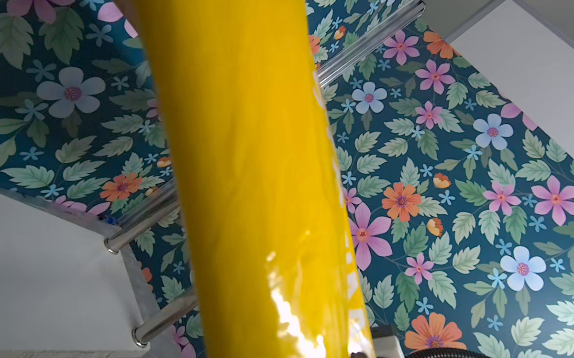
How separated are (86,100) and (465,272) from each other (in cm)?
79.5

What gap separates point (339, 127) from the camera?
0.826 meters

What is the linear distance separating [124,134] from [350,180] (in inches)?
19.64

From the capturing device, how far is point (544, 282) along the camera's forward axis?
646 mm

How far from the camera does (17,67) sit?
44.3 centimetres

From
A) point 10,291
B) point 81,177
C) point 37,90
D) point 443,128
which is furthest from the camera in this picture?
point 443,128

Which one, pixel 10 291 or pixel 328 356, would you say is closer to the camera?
pixel 328 356

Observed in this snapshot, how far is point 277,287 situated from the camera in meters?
0.065

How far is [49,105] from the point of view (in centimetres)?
50.8

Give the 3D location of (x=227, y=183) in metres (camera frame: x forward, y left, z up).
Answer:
(0.066, 0.012, -0.001)

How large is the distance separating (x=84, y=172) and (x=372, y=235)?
24.42 inches

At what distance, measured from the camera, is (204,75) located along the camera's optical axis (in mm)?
68

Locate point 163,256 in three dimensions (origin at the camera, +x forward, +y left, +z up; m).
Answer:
(0.846, 0.315, -0.189)

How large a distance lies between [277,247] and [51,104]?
22.68 inches

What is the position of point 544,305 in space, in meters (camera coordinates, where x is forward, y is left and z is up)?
(0.636, -0.546, -0.251)

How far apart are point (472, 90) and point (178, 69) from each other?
0.890m

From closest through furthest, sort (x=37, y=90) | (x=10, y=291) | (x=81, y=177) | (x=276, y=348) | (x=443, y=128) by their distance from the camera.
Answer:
(x=276, y=348) < (x=10, y=291) < (x=37, y=90) < (x=81, y=177) < (x=443, y=128)

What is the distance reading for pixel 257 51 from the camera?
0.071m

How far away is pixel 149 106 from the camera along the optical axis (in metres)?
0.622

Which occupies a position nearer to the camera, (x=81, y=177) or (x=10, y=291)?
(x=10, y=291)

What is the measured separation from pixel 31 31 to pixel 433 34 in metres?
0.846

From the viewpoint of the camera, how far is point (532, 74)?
0.778 metres
